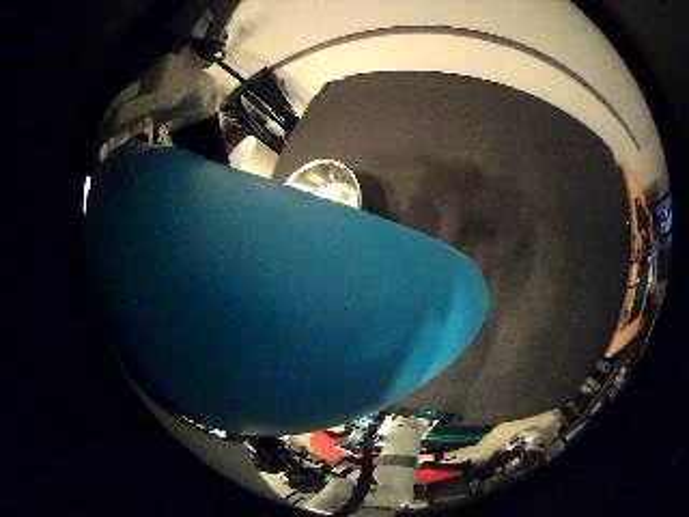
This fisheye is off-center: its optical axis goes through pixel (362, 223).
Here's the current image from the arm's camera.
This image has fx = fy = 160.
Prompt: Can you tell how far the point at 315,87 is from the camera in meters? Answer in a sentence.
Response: I'd say 0.582m.

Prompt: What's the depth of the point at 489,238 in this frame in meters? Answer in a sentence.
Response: It's roughly 0.249m from the lens.

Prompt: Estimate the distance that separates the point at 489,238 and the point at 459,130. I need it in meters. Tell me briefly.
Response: Best guess: 0.246m.

